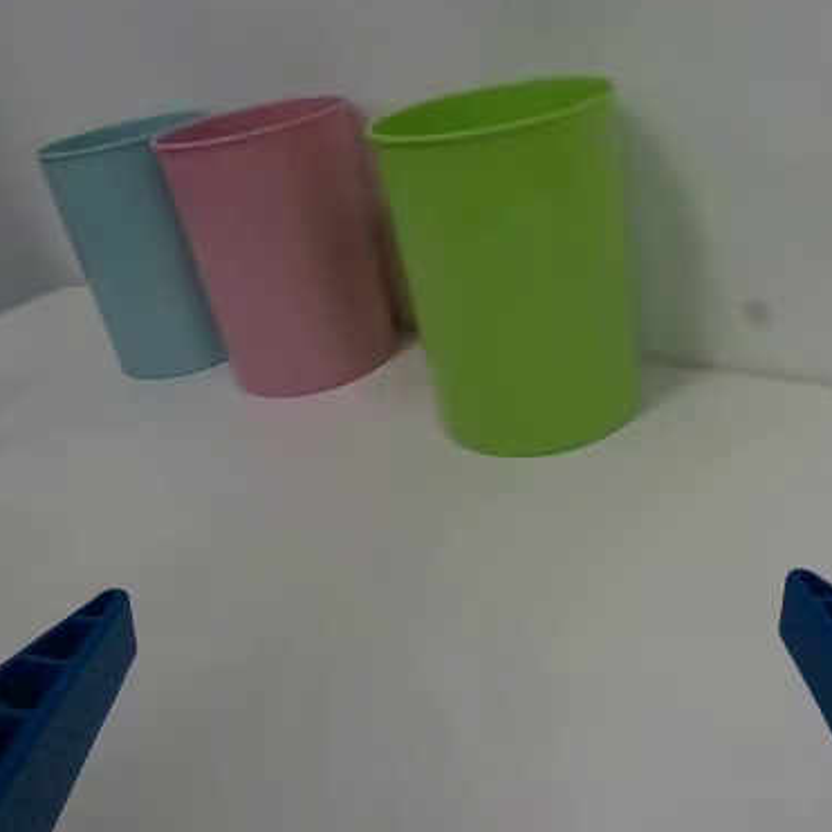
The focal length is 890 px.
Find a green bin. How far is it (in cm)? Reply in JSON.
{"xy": [512, 261], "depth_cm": 51.4}
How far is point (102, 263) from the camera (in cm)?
76.5
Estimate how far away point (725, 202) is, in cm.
57.1
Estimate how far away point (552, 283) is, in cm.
52.4
